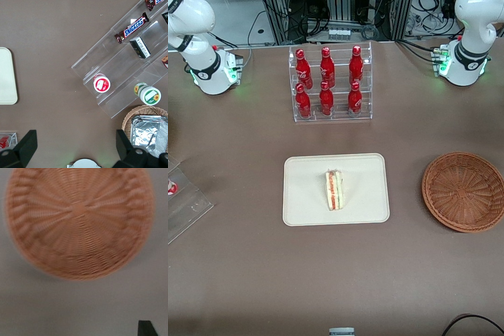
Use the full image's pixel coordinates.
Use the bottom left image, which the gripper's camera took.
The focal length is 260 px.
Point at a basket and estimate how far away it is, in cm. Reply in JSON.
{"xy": [79, 204], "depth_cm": 54.9}
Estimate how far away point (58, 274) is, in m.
0.544
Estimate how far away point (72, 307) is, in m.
0.625
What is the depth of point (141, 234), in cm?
52.9
